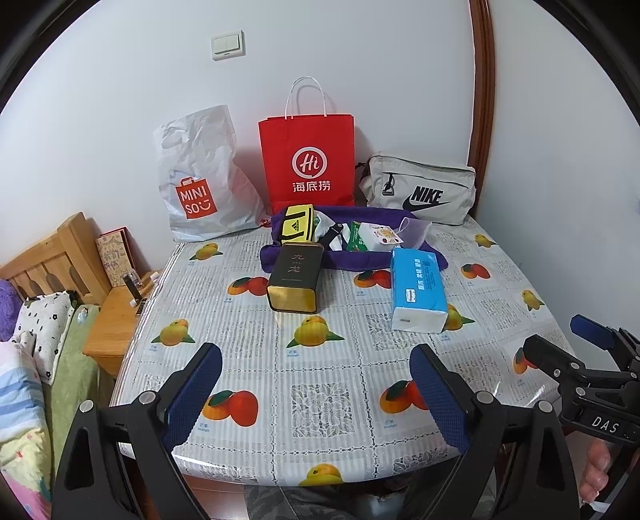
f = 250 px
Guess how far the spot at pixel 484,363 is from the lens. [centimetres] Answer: approx. 31.1 cm
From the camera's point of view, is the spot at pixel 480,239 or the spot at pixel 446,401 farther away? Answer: the spot at pixel 480,239
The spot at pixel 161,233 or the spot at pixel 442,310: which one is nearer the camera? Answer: the spot at pixel 442,310
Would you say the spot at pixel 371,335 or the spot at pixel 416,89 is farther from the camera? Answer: the spot at pixel 416,89
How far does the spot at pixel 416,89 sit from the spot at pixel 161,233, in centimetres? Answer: approx. 96.7 cm
